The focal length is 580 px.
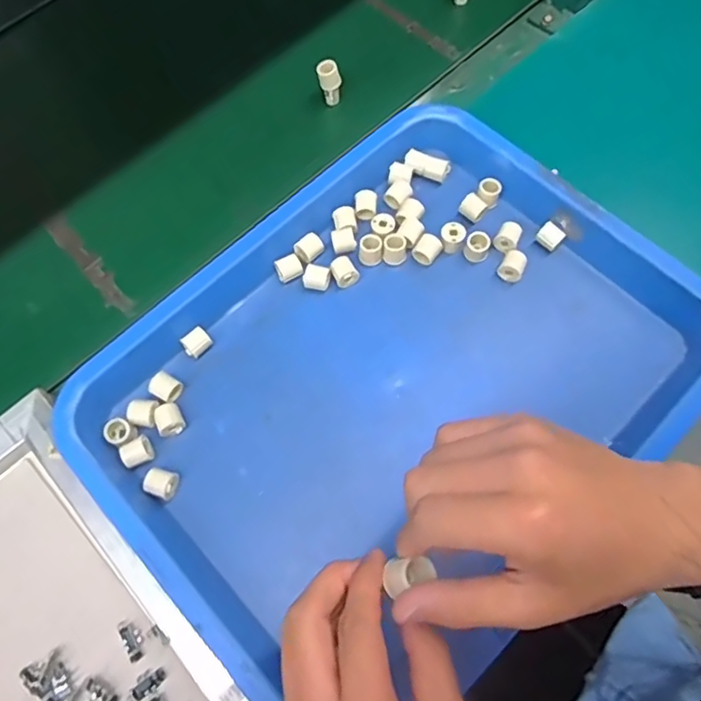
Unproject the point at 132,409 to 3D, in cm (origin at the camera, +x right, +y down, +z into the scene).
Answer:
(-16.8, 4.6, 44.2)

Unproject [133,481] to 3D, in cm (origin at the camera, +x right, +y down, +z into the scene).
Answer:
(-16.0, 9.7, 42.3)

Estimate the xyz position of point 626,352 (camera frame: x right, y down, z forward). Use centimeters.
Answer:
(21.8, 0.2, 45.6)

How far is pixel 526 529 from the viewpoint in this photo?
0.741 ft

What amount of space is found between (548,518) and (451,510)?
0.039m

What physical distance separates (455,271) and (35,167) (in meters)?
0.777

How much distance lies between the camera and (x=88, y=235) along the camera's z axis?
519 mm

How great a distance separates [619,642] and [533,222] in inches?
14.87

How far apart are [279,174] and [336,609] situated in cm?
42.3

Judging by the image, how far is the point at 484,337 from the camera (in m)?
0.468

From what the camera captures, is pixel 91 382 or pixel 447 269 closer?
pixel 91 382

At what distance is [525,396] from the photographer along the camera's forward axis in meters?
0.453

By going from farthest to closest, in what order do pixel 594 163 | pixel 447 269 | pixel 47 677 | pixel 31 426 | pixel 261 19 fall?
1. pixel 594 163
2. pixel 261 19
3. pixel 447 269
4. pixel 31 426
5. pixel 47 677

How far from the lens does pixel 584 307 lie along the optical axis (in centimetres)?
47.6

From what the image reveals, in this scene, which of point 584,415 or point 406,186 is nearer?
point 584,415

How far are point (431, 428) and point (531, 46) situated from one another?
41.6 cm

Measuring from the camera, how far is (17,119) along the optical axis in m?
0.900

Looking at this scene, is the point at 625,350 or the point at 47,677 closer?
the point at 47,677

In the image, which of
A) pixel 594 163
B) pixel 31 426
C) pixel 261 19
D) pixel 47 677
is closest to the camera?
pixel 47 677

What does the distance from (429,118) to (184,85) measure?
38.4 centimetres

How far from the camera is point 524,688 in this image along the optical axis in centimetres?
50.0

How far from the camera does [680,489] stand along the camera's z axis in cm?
27.2

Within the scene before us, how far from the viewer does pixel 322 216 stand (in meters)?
0.501
